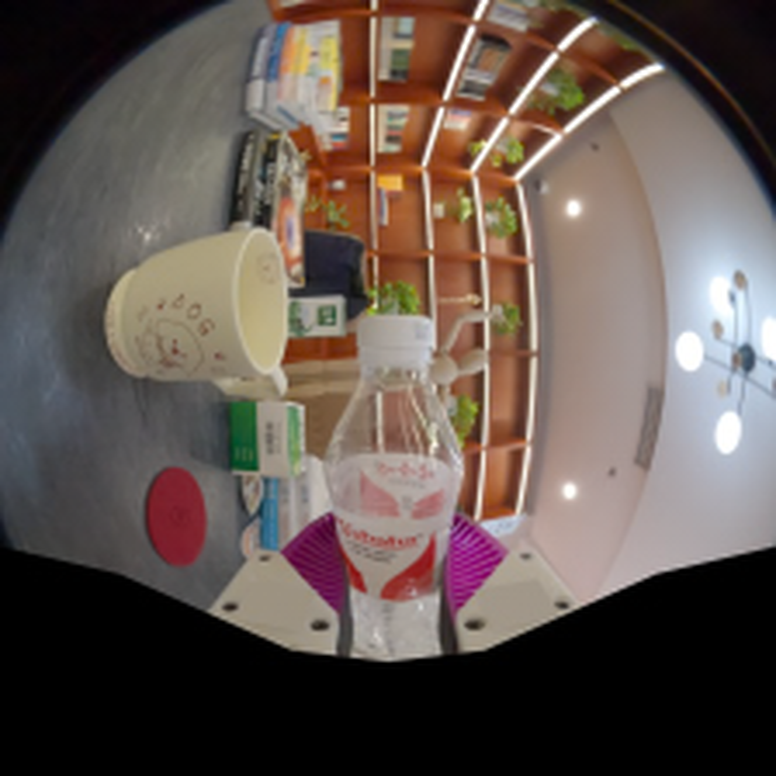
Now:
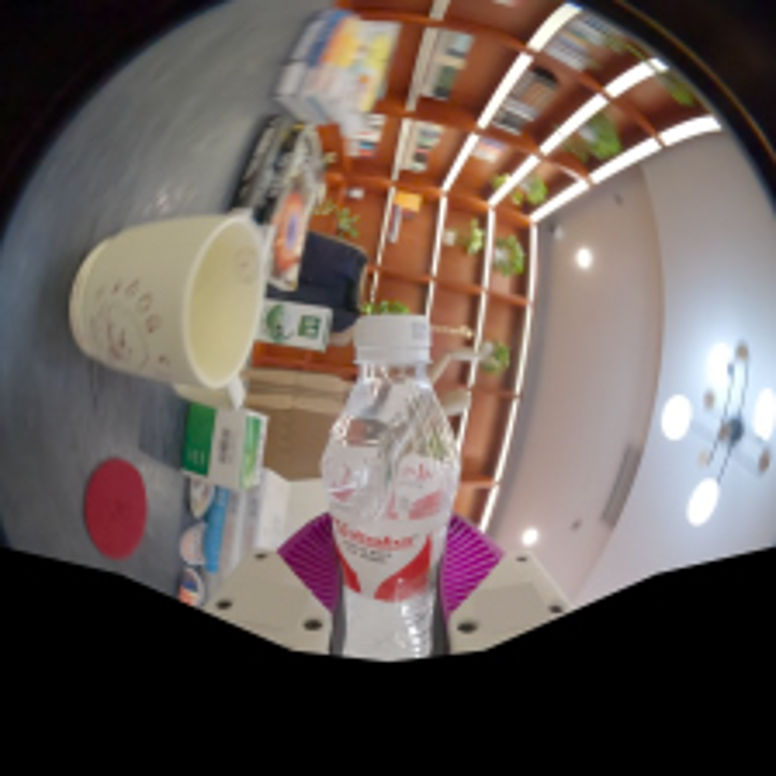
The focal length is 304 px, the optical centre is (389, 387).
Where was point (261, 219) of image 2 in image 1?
[266, 227]
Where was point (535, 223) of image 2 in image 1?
[519, 182]
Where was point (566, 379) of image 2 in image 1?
[579, 329]
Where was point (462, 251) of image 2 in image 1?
[454, 221]
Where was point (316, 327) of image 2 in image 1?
[334, 315]
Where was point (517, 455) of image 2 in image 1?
[545, 412]
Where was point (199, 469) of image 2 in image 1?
[248, 465]
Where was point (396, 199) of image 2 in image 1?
[378, 182]
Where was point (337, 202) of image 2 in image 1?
[322, 197]
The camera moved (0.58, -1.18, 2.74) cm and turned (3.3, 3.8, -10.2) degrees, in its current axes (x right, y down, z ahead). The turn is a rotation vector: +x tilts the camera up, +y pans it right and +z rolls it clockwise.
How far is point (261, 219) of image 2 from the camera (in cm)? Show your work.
In image 1: (266, 227)
Lens distortion: too large to triangulate
Depth ≈ 29.8 cm
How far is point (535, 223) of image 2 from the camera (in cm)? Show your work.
In image 1: (519, 182)
Lens distortion: too large to triangulate
Depth ≈ 218.3 cm
